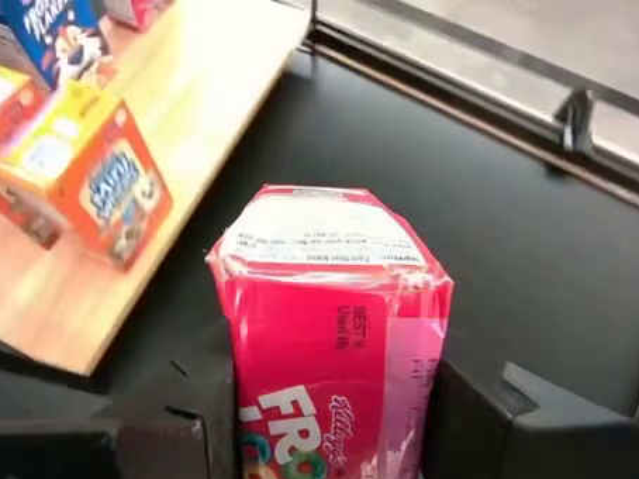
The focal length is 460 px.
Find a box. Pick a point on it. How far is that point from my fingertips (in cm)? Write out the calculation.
Where the fingertips would meet: at (335, 332), depth ≈ 10.9 cm
Box: at (327, 345), depth ≈ 7.7 cm
Forward = object depth − fingertip depth = 7.7 − 10.9 = -3.2 cm
Right of the fingertips ≈ -0.4 cm
Down from the fingertips ≈ -0.3 cm
Distance = √(forward² + right² + down²) = √((-3.2)² + (-0.4)² + (-0.3)²) = 3.2 cm
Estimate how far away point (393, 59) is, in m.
0.475
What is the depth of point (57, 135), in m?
0.268
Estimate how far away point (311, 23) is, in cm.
48.5
